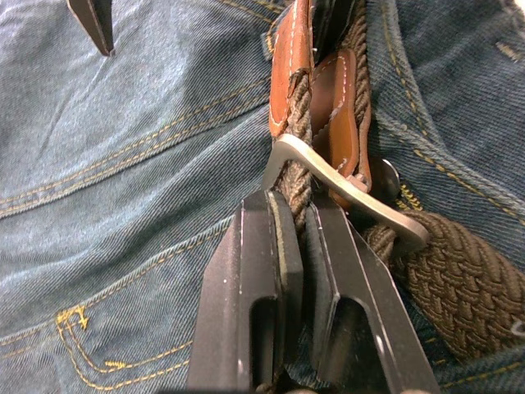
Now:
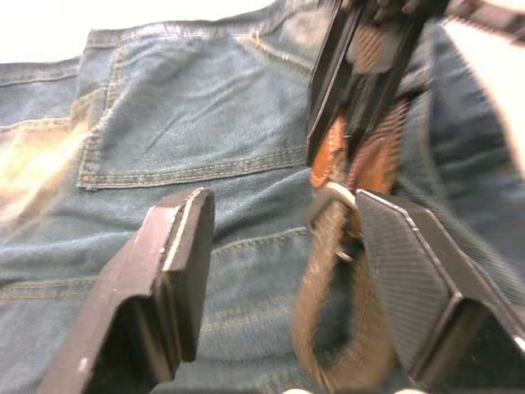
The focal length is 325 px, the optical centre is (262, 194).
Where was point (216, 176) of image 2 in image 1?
[123, 166]
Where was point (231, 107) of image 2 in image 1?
[124, 66]
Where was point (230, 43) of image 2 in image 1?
out of view
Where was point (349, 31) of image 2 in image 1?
out of view
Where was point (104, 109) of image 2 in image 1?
out of view
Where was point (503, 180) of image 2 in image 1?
[514, 62]
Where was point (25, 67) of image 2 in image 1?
out of view
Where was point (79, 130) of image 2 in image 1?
out of view
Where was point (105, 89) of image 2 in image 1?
out of view
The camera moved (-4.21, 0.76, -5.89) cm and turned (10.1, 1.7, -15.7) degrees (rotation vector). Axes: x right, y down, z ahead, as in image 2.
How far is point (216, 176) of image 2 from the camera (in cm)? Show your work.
In image 1: (123, 166)
Lens distortion: small
Corrected for the turn = (123, 166) rotated by (-10.1, -1.7, 15.7) degrees = (118, 185)
Parallax in x = 118 - 216 = -98 px
Pixels from centre = 118 - 262 = -144 px
Depth = (focal length × move right - pixels from centre × move ahead) / parallax = (325 × (-4.21) - (-144) × (-5.89)) / (-98) = (-1368.25 - 848.16) / (-98) = -2216.41 / (-98) = 22.6 cm
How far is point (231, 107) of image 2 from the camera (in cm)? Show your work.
In image 1: (124, 66)
Lens distortion: small
Corrected for the turn = (124, 66) rotated by (-10.1, -1.7, 15.7) degrees = (152, 95)
Parallax in x = 152 - 231 = -79 px
Pixels from centre = 152 - 262 = -110 px
Depth = (focal length × move right - pixels from centre × move ahead) / parallax = (325 × (-4.21) - (-110) × (-5.89)) / (-79) = (-1368.25 - 647.9) / (-79) = -2016.15 / (-79) = 25.5 cm
